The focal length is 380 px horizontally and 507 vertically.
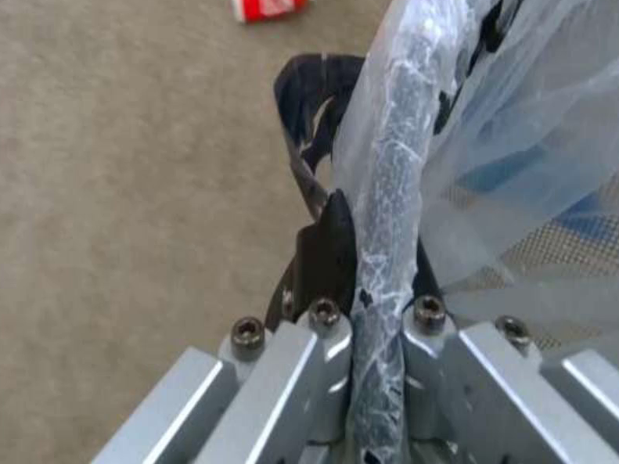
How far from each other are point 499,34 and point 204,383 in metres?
0.12

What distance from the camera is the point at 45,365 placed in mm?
340

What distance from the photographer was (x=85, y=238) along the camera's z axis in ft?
1.23

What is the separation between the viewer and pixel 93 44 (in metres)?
0.43

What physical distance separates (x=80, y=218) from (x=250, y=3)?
25.8 cm

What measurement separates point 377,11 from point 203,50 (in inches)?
9.15

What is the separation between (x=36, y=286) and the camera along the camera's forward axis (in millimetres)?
355

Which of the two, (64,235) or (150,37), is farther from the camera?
(150,37)

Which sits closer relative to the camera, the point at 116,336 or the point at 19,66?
the point at 116,336

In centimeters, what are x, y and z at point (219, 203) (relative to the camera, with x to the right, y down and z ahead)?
(-9.3, -2.2, 40.4)

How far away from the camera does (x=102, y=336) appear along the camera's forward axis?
1.161 ft

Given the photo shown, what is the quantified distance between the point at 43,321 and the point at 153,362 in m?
0.10

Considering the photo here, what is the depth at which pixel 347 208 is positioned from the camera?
4.76 inches

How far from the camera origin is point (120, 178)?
15.54 inches

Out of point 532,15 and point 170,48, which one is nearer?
point 532,15

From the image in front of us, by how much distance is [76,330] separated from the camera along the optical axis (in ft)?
1.15

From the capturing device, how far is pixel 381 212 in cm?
10.1

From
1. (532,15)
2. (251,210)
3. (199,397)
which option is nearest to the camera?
(199,397)

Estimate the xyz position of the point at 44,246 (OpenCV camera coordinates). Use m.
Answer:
(-0.251, 0.010, 0.366)

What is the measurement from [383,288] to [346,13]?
46.0 cm

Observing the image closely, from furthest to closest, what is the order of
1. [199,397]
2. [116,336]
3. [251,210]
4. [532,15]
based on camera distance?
[251,210] → [116,336] → [532,15] → [199,397]

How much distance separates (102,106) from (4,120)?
93mm

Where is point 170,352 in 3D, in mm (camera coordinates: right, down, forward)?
(-128, 84, 359)
